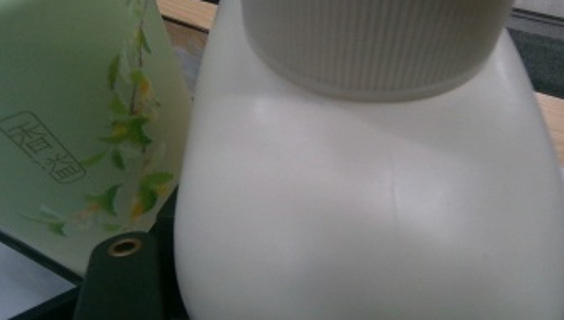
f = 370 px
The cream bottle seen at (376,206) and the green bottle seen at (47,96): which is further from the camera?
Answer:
the green bottle
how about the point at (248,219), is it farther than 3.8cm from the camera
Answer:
yes
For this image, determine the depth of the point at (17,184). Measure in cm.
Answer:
approx. 9cm
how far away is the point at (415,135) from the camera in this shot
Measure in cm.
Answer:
approx. 6cm
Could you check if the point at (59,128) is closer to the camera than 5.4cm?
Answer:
no
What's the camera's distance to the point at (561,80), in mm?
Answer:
approx. 1077mm
